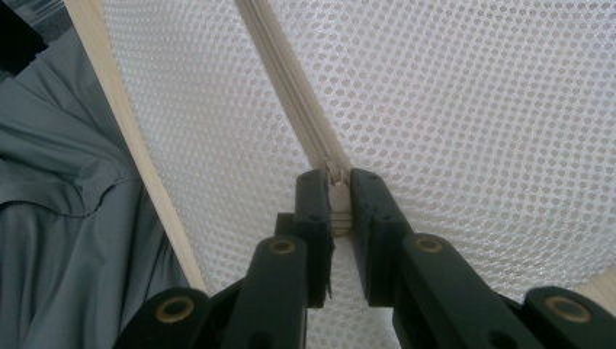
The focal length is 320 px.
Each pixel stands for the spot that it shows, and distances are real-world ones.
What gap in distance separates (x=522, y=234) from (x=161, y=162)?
0.170 metres

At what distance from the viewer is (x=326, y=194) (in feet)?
0.301

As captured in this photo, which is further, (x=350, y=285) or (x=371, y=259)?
(x=350, y=285)

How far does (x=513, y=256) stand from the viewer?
119mm

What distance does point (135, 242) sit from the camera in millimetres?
223

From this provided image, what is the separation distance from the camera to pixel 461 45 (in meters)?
0.136

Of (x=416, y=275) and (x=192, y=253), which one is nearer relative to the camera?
(x=416, y=275)

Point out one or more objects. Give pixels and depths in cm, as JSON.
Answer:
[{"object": "zipper", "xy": [291, 87], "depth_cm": 13.1}]

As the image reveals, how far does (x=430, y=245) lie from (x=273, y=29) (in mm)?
118

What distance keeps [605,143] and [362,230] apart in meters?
0.112

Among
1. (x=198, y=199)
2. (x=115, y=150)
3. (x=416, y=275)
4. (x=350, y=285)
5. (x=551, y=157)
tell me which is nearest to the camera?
(x=416, y=275)

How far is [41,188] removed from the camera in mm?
223

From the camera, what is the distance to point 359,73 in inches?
5.21

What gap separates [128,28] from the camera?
163mm

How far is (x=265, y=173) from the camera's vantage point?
0.126 m

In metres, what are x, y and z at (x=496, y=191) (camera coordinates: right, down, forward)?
(0.073, 0.006, 0.121)

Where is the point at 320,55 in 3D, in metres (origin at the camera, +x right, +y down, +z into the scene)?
(0.006, -0.052, 0.136)

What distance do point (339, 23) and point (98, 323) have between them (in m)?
0.223
